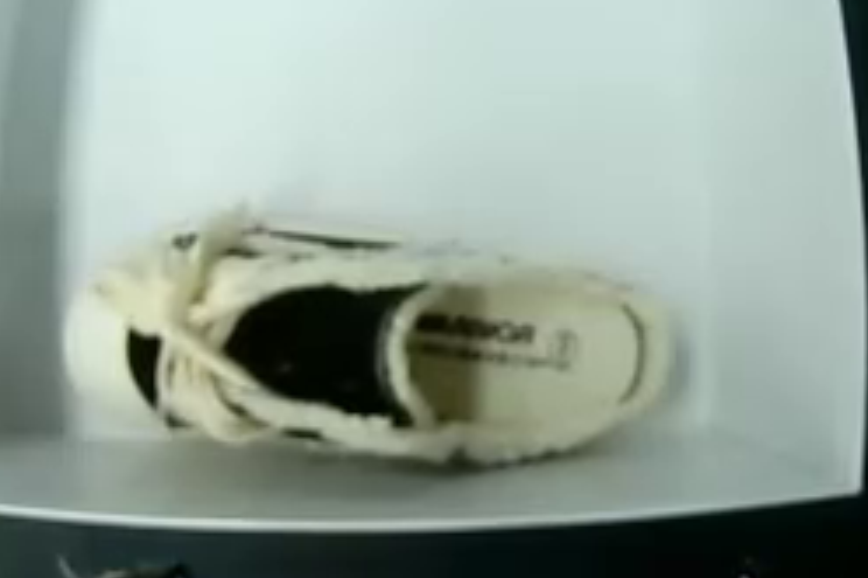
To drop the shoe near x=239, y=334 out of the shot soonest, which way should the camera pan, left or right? right
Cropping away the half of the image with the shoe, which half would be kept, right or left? right
